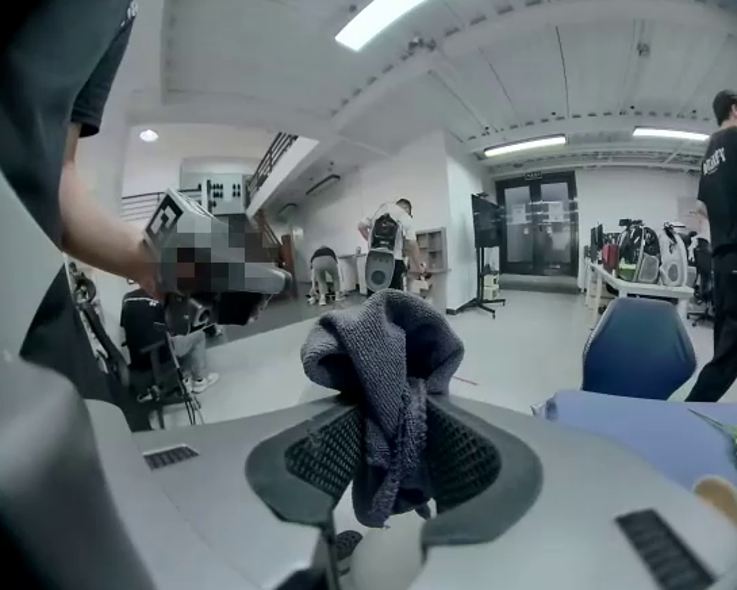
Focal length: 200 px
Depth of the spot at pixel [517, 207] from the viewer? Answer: 395.3 centimeters
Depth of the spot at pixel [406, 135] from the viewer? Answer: 279.2 centimeters
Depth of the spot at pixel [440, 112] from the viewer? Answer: 215.3 centimeters
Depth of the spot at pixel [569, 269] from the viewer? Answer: 325.6 centimeters
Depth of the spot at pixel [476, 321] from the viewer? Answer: 263.3 centimeters
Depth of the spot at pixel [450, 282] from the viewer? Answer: 291.4 centimeters
